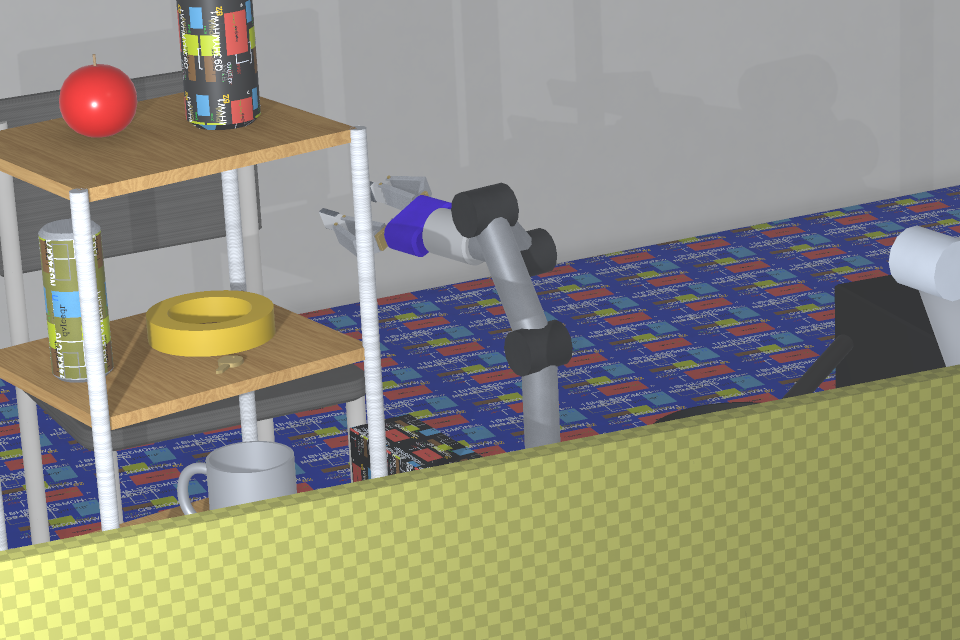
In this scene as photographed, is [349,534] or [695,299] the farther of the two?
[695,299]

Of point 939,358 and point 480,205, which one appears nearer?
point 480,205

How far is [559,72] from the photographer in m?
6.067

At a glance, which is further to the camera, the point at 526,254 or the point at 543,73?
the point at 543,73

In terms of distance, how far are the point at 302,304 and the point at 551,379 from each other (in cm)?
273.1

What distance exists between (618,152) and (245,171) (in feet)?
6.155

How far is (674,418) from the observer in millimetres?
3182

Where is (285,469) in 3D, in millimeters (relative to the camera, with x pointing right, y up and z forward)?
(-173, -133, 2577)

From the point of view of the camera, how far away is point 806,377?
3.236m

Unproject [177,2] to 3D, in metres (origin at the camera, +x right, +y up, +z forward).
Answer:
(-0.259, 0.272, 2.481)

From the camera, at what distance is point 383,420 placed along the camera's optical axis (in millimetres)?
2567

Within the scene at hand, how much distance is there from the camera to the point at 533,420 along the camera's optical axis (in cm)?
326.5

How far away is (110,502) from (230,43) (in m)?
0.404

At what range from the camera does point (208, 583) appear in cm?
204.3

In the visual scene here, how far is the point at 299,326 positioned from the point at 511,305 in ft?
2.199

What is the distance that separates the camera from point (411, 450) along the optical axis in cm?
283.5

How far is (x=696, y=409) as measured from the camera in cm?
319.6

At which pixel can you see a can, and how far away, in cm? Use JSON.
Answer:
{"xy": [69, 300], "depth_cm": 246.5}
